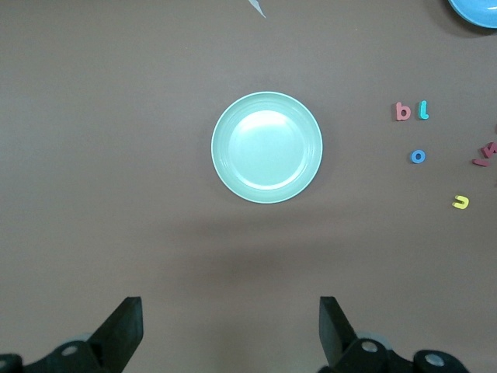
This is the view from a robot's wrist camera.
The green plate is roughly 196 millimetres across.
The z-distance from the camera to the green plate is 554 millimetres.
